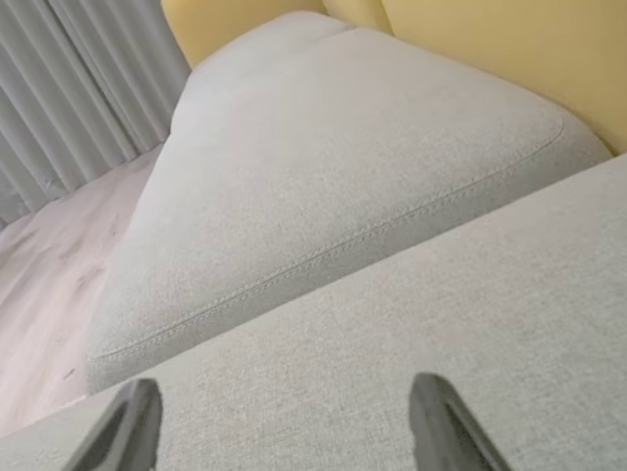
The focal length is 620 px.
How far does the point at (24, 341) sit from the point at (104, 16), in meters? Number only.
2.25
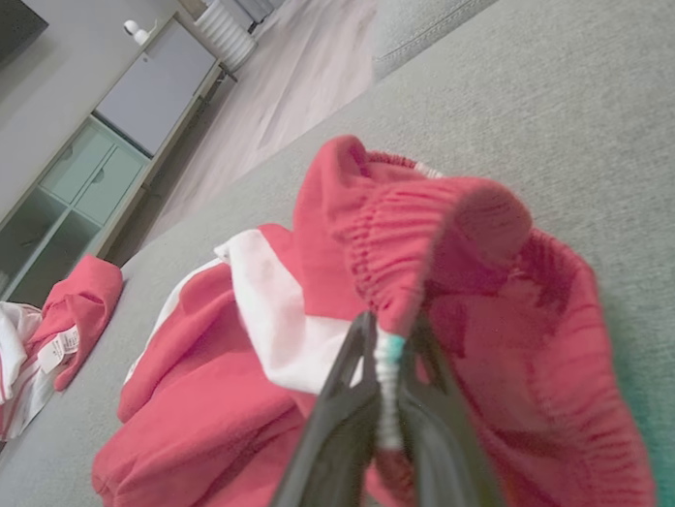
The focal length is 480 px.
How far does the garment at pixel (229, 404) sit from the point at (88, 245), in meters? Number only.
2.27
